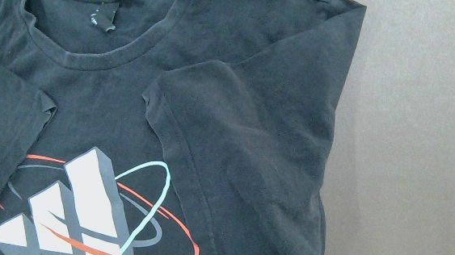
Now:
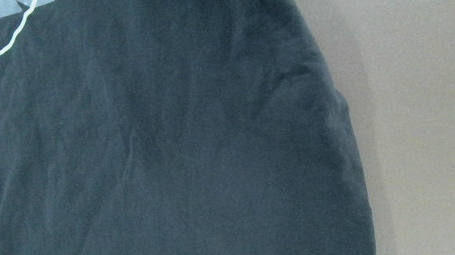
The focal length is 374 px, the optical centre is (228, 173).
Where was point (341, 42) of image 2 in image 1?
out of view
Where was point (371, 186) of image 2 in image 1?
out of view
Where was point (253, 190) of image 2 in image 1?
out of view
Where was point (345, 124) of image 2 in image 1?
out of view
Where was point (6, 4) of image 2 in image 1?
out of view
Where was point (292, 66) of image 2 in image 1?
out of view
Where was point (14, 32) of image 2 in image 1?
out of view
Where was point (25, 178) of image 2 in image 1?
out of view
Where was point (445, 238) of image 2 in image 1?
out of view
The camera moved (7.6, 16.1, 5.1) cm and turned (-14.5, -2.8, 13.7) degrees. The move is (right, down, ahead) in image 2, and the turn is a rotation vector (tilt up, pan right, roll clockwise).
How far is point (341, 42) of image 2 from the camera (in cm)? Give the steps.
Same point in image 1: out of view, so can't triangulate
Estimated depth ≈ 24.0 cm
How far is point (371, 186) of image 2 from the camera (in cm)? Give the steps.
Same point in image 1: out of view, so can't triangulate
Estimated depth ≈ 24.8 cm
